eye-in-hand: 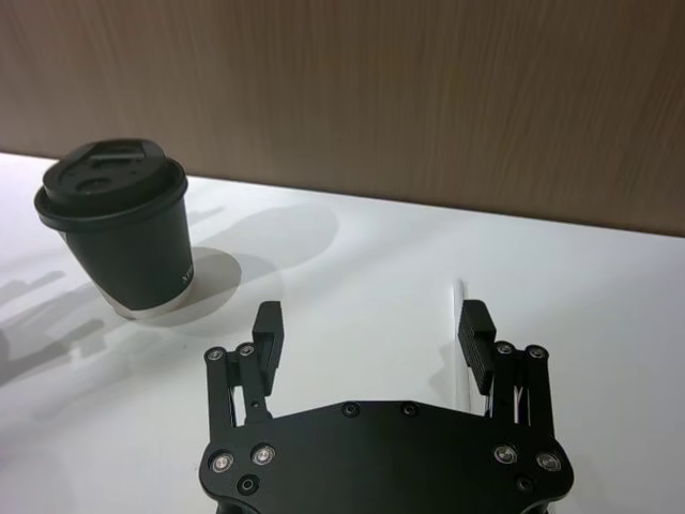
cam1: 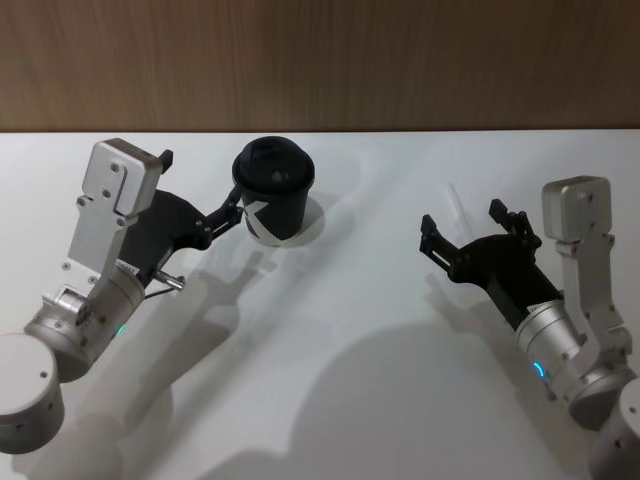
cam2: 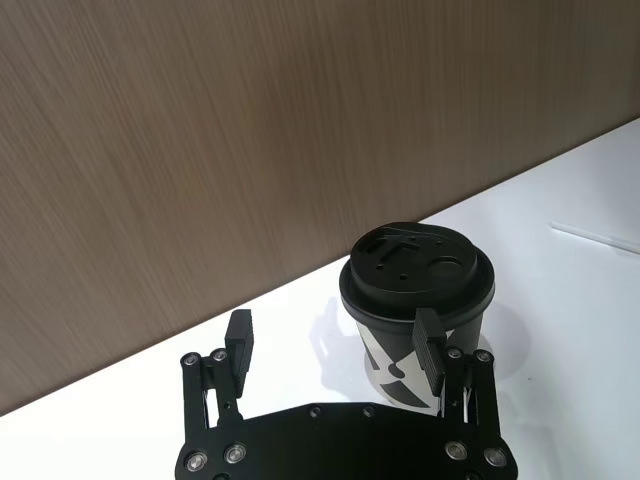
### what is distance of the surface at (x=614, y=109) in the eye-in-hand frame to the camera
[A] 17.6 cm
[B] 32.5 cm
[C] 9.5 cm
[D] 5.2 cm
B

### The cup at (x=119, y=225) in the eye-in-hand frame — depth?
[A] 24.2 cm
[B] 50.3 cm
A

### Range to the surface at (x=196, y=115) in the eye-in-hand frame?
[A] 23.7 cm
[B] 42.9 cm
B

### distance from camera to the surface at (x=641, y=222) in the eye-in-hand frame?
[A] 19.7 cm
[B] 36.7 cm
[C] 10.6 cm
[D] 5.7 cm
B

